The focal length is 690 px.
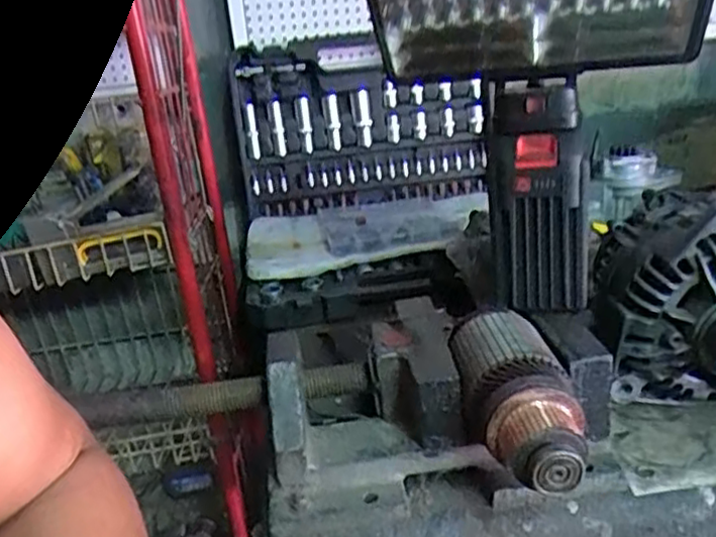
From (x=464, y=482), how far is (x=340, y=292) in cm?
31.5

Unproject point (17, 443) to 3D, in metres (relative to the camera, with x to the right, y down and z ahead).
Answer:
(-0.169, 0.087, 0.344)

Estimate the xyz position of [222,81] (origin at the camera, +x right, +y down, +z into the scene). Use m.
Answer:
(-0.195, -0.270, 1.000)

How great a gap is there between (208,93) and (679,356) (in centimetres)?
74.7

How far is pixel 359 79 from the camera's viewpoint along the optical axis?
0.97 meters

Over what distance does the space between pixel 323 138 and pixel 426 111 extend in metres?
0.15

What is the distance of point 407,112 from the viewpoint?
98.6cm

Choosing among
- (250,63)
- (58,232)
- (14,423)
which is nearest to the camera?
(14,423)

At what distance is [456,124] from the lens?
990 mm

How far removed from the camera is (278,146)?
1.00 m

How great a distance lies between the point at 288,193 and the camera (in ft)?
3.29

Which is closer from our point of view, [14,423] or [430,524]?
[14,423]

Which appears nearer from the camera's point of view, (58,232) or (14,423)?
(14,423)

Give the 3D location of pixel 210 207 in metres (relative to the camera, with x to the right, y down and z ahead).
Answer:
(-0.220, -0.091, 1.034)

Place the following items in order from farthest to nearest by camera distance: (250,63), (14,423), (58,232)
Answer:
(250,63) → (58,232) → (14,423)

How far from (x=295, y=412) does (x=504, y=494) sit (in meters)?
0.16

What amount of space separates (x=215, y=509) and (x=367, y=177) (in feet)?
1.75

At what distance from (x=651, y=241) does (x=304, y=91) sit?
22.34 inches

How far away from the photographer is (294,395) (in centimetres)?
50.1

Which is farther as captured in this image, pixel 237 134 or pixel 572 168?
pixel 237 134

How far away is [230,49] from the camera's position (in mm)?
987

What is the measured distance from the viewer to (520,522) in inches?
18.85

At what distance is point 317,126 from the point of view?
3.258ft
